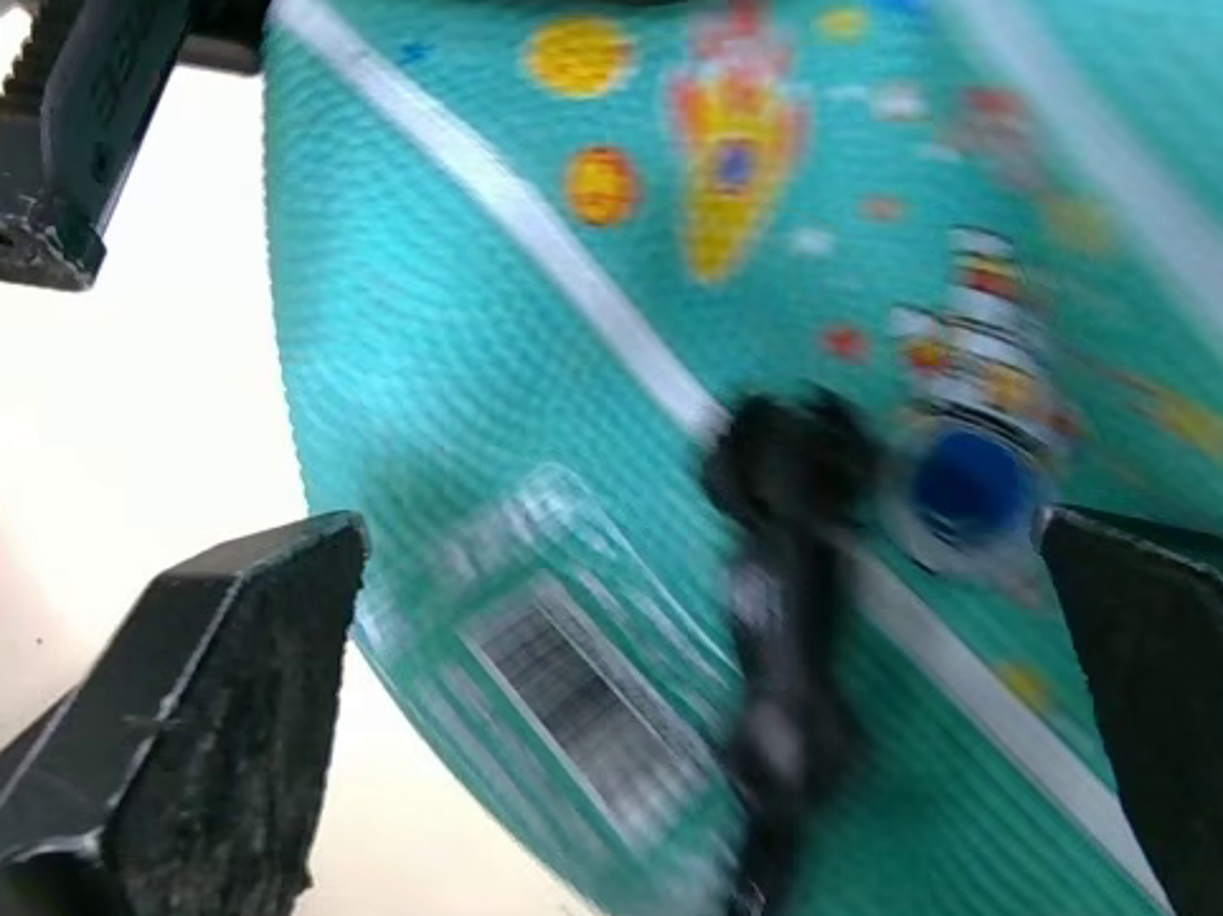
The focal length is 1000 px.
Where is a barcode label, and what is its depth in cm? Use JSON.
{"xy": [633, 752], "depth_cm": 12.0}
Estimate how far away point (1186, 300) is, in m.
0.083
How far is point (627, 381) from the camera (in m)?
0.124
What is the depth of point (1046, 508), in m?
0.101
